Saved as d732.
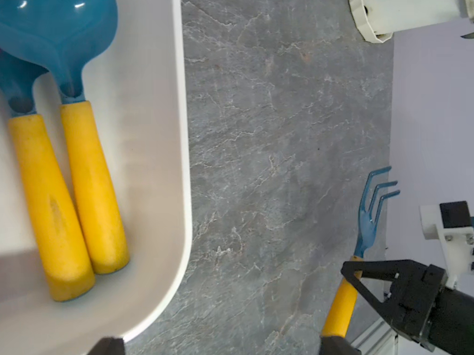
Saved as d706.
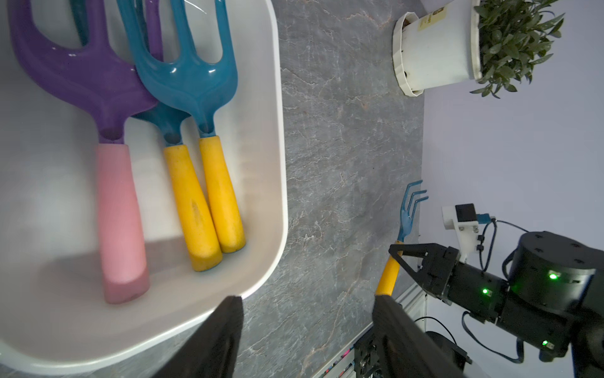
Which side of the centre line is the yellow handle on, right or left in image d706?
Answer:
Left
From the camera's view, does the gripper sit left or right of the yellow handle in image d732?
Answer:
Right
